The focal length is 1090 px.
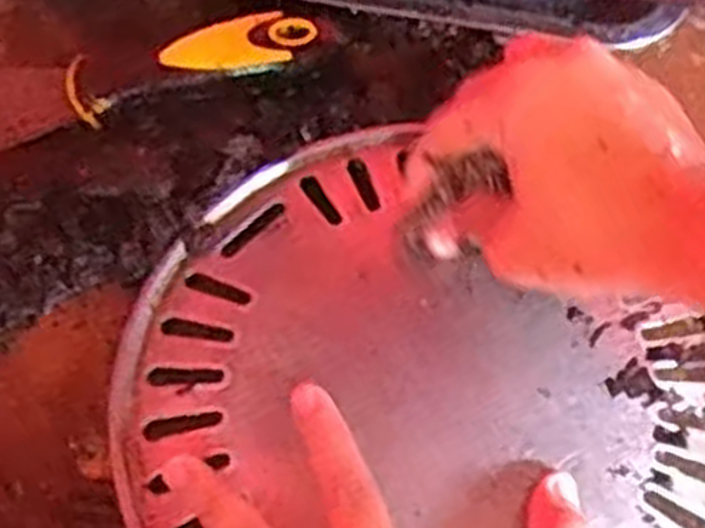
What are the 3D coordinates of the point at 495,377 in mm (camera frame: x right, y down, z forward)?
(52, 41, 393)

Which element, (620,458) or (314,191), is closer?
(620,458)

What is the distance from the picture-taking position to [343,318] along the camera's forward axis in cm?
40.7

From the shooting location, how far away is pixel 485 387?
0.39 meters

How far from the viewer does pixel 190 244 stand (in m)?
0.43

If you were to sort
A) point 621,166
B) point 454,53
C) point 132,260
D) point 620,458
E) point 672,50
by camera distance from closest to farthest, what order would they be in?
point 621,166, point 620,458, point 132,260, point 454,53, point 672,50

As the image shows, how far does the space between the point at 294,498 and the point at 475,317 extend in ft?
0.31

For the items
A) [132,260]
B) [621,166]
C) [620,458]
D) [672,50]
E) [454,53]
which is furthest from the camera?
[672,50]

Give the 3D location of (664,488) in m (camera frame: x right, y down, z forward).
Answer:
(0.113, 0.081, 0.384)

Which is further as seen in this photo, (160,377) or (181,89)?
(181,89)

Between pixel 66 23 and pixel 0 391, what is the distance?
0.539 ft

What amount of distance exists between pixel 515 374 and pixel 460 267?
4.6cm

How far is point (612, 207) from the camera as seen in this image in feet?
1.11

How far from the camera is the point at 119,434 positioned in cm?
40.0

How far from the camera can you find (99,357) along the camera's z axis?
1.368ft

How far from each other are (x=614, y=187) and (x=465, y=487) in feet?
0.38

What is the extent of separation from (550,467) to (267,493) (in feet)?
0.33

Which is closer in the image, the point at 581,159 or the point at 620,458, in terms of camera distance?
the point at 581,159

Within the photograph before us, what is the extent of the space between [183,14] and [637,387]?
0.24 m

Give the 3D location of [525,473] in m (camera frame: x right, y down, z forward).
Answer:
(0.061, 0.074, 0.379)

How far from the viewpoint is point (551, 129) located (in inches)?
13.54

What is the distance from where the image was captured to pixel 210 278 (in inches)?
16.66

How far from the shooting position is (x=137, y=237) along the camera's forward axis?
1.415 feet
